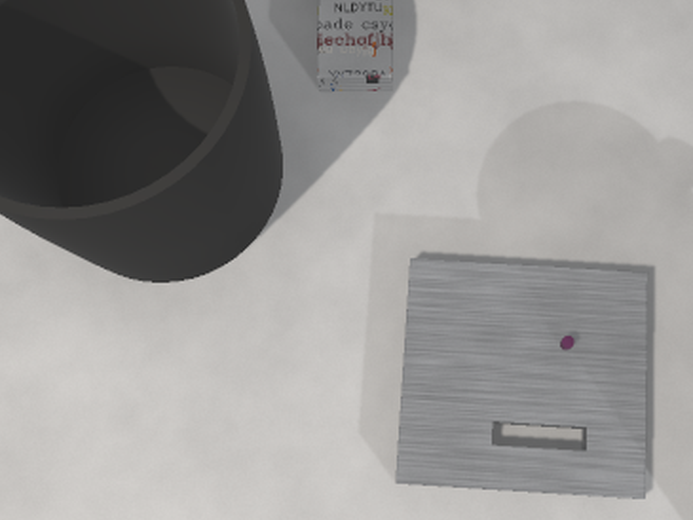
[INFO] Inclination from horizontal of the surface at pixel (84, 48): 86 degrees
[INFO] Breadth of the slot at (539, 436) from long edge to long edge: 1 centimetre
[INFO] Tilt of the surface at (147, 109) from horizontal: 0 degrees
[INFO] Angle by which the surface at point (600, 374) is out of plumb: 90 degrees
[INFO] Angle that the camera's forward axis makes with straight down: 13 degrees
